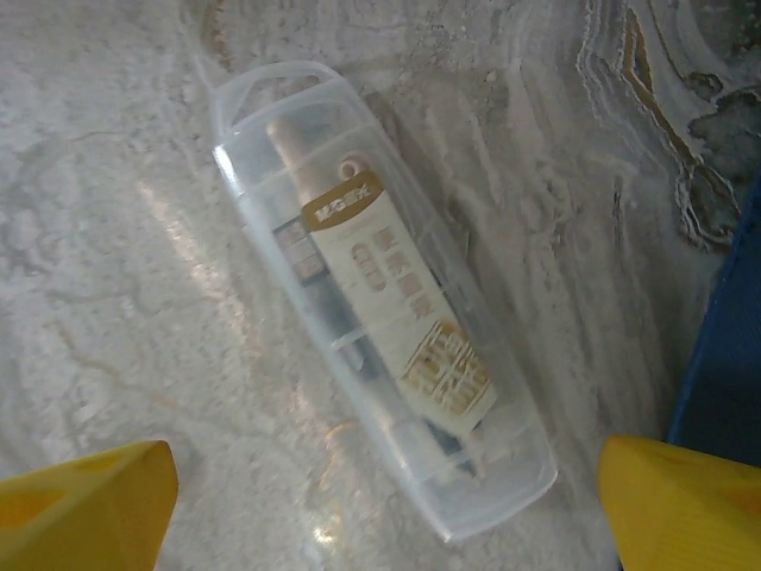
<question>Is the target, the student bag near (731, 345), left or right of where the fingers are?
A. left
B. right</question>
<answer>B</answer>
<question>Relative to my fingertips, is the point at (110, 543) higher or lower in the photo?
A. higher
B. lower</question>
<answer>B</answer>
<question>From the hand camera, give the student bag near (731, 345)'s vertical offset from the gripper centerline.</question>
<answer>Up: 0.2 centimeters.</answer>
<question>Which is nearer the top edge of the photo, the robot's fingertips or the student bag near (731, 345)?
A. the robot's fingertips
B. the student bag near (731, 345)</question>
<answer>B</answer>
